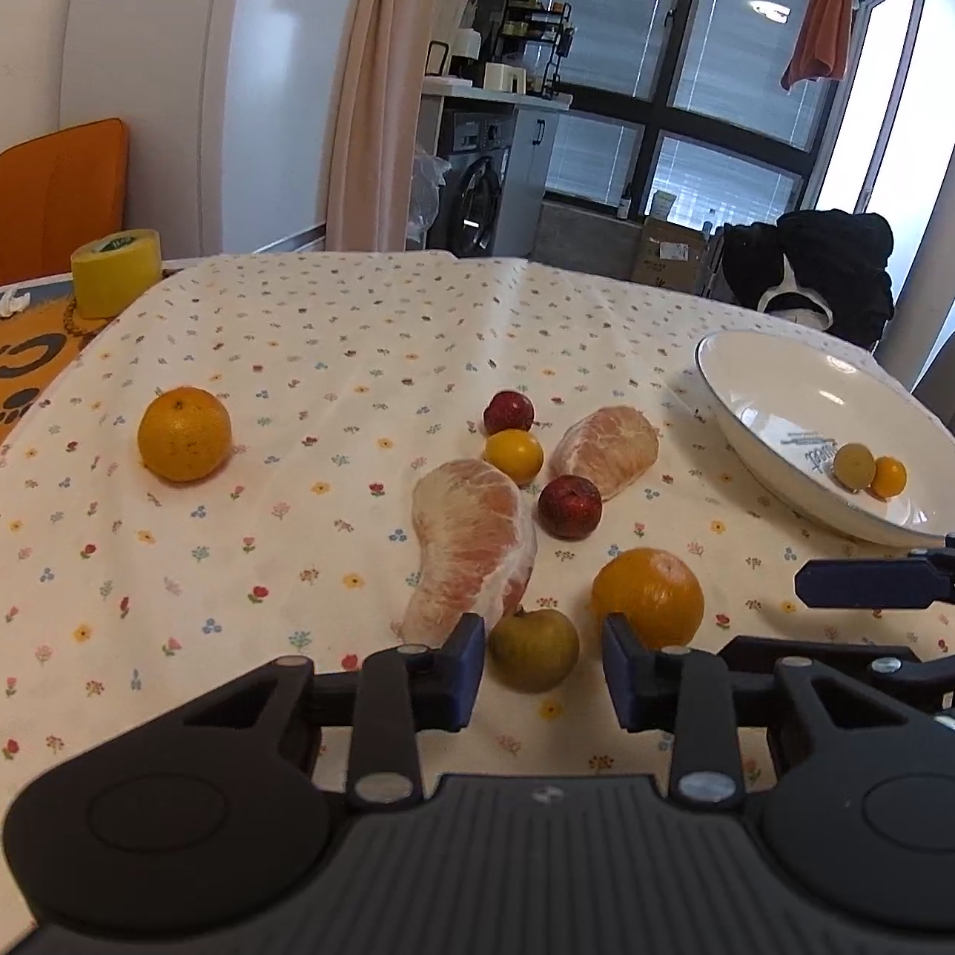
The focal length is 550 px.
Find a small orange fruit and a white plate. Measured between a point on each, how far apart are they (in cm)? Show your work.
Small orange fruit: pixel (512, 450), depth ~ 23.8 cm
White plate: pixel (792, 400), depth ~ 35.4 cm
Gap in the image plane ~ 19.2 cm
Depth gap = 35.4 - 23.8 = 11.6 cm
Straight-line distance = sqrt(gap in the image plane**2 + depth gap**2) = sqrt(19.2**2 + 11.6**2) = 22.4 cm
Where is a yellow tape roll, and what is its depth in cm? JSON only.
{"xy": [113, 269], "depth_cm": 29.2}
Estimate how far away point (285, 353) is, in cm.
29.7
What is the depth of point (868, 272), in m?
1.029
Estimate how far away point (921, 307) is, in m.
1.070
